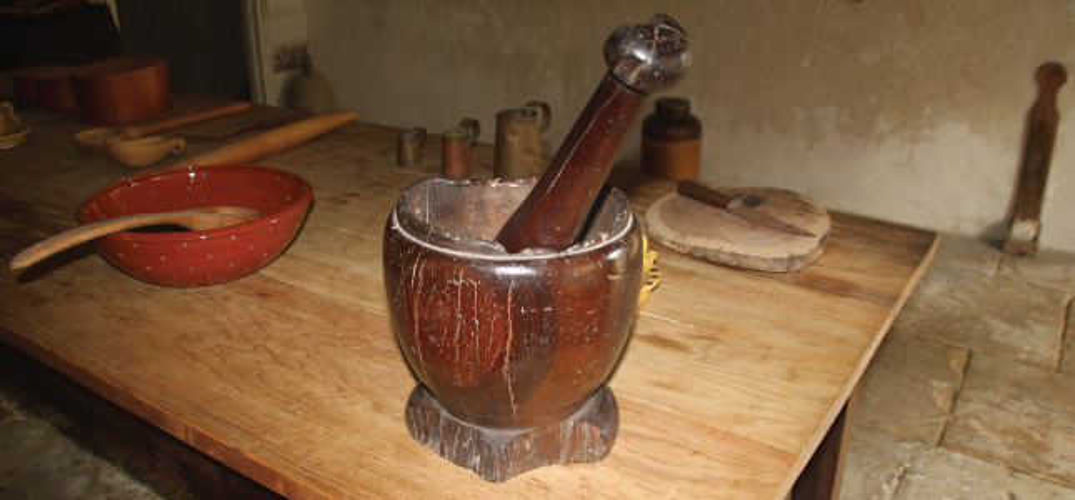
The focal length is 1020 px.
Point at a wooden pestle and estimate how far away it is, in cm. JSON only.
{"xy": [599, 135], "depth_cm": 87.2}
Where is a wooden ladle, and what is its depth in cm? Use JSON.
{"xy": [135, 220], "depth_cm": 113.4}
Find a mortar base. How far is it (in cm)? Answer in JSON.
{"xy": [510, 442], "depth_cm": 92.1}
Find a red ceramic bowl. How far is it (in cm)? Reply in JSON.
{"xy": [207, 244], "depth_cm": 116.7}
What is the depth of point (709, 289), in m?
1.25
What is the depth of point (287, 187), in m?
1.33
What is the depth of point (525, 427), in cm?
93.4
